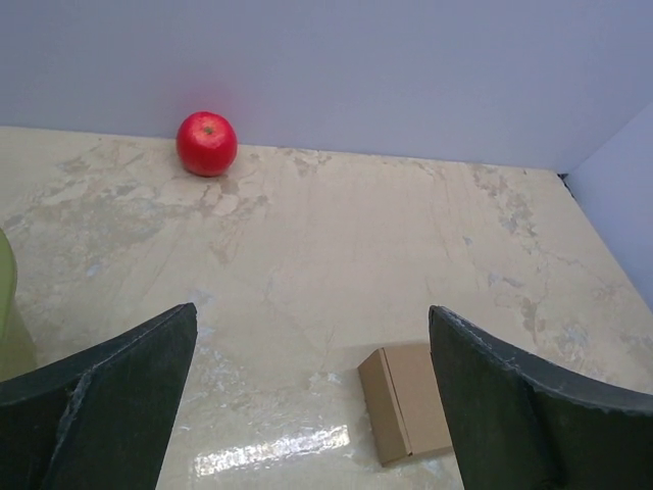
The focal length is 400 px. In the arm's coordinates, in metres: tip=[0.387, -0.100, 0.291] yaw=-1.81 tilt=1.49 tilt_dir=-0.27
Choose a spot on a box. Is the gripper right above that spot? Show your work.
Box: at (398, 377)
Going straight down, the gripper lands at: (229, 449)
Gap right in the picture ≈ 0.149 m
Gap up in the picture ≈ 0.062 m
Picture right, in the arm's axes = (cos(yaw), sin(yaw)) = (cos(-1.81), sin(-1.81)) = (-0.237, -0.972)
Picture up, in the arm's axes = (-sin(yaw), cos(yaw)) = (0.972, -0.237)
Move = gap right · picture right + gap up · picture up = 0.149 · (-0.237, -0.972) + 0.062 · (0.972, -0.237) = (0.025, -0.160) m
Target = tip + move = (0.387, -0.100) + (0.025, -0.160) = (0.412, -0.260) m
Distance to move = √(0.025² + (-0.160)²) = 0.162 m
Lined up (within 0.02 m)? 0.162 ≥ 0.02, so no
